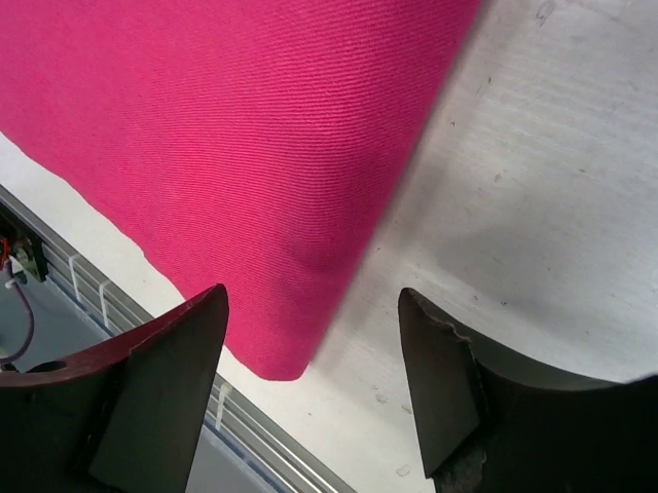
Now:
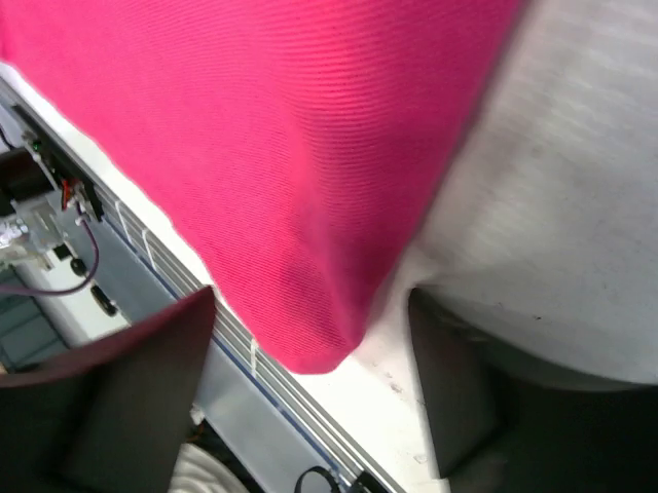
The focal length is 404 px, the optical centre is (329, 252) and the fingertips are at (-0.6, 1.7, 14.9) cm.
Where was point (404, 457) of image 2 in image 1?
[385, 474]
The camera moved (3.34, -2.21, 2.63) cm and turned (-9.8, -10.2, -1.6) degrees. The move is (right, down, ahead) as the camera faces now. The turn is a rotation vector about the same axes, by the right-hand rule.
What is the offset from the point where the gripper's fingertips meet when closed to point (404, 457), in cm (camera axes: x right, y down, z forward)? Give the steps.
In image 1: (385, 474)
Lens distortion: small
With the camera's turn undone = (385, 474) rotated by (9.8, 10.2, 1.6) degrees = (449, 400)
Shift in y = 400 - 457 = -57 px
Pixels from centre = 400 - 252 = 148 px
Depth = (focal length * move down - pixels from centre * move ahead) / shift = (404 * (-2.21) - 148 * 2.63) / (-57) = (-892.84 - 389.24) / (-57) = -1282.08 / (-57) = 22.5 cm
Right of the camera = (x - centre x) * depth / focal length = (404 - 329) * 22.5 / 404 = 4.2 cm
Down from the camera = (y - centre y) * depth / focal length = (457 - 252) * 22.5 / 404 = 11.4 cm
Offset = (right, down, depth) - fingertips = (4.2, 11.4, 22.5) - (-0.6, 1.7, 14.9) = (4.8, 9.7, 7.6) cm
Between the fingers? no
